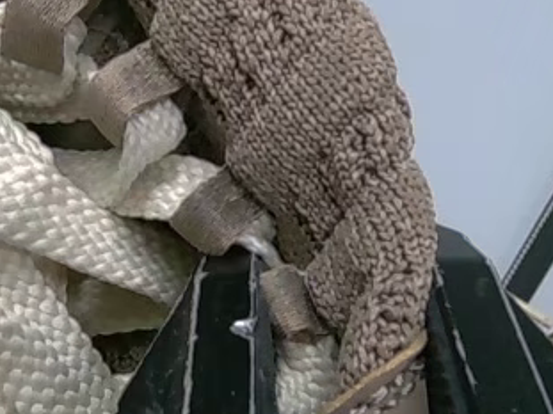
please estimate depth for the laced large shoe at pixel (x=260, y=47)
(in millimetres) 78 millimetres, roughly.
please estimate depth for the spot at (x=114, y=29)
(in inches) It's 3 inches away.
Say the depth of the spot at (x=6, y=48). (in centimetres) It's 8 centimetres away.
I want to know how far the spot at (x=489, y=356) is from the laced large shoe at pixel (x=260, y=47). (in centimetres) About 4 centimetres apart.
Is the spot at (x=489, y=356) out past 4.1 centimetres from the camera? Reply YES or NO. YES
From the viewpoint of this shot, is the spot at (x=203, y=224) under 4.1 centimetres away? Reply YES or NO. NO
